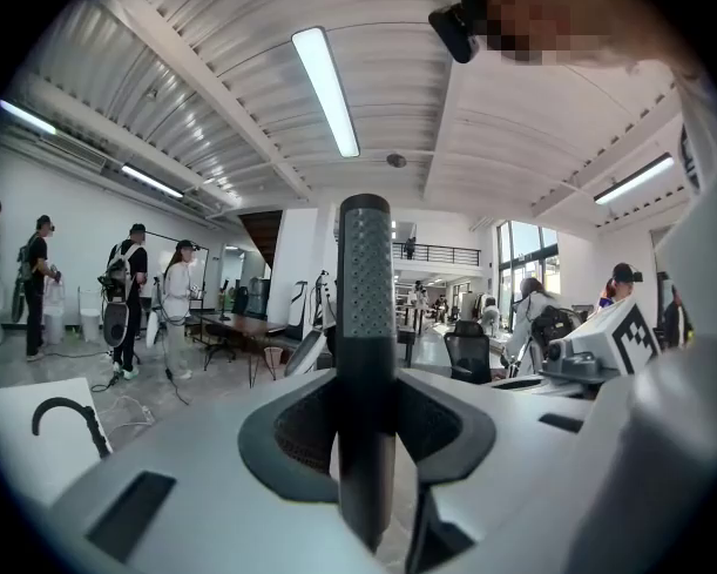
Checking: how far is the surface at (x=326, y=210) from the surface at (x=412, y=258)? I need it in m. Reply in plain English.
The 3D distance between the surface at (x=326, y=210) and the surface at (x=412, y=258) comes to 2.52 m.
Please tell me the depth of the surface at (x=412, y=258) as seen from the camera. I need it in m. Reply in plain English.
The depth of the surface at (x=412, y=258) is 4.26 m.
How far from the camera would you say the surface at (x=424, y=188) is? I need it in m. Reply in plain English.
The picture puts the surface at (x=424, y=188) at a depth of 2.17 m.
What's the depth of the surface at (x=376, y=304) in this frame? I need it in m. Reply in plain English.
As far as I can tell, the surface at (x=376, y=304) is 0.08 m from the camera.
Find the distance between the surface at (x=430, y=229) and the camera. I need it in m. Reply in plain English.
From where the picture was taken, the surface at (x=430, y=229) is about 4.27 m away.
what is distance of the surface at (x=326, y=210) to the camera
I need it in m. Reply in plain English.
The depth of the surface at (x=326, y=210) is 2.61 m.
